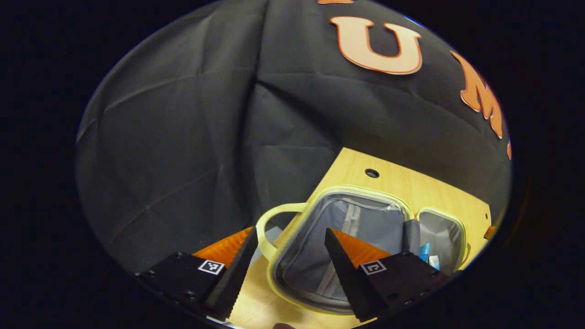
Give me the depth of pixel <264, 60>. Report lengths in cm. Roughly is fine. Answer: Close to 43cm.
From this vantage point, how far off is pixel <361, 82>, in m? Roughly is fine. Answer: Depth: 0.38m.
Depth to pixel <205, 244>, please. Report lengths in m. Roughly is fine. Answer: That's 0.53m.
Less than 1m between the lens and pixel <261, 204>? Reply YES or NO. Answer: YES.
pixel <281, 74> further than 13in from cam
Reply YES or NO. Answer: YES.
